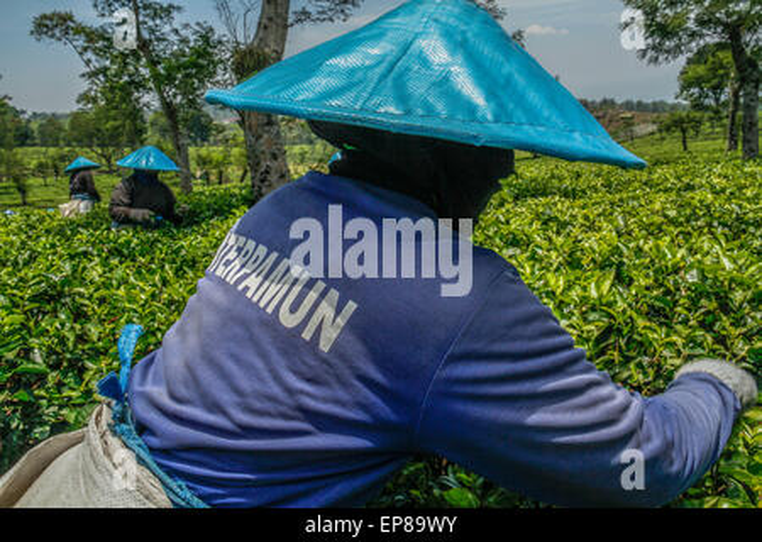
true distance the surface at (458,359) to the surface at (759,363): 68.3 centimetres
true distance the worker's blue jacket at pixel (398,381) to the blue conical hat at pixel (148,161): 420.7 centimetres
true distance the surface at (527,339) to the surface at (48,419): 109.2 centimetres
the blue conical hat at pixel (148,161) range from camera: 441.5 centimetres
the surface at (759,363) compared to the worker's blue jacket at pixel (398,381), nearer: the worker's blue jacket at pixel (398,381)
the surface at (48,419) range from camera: 128.8 centimetres
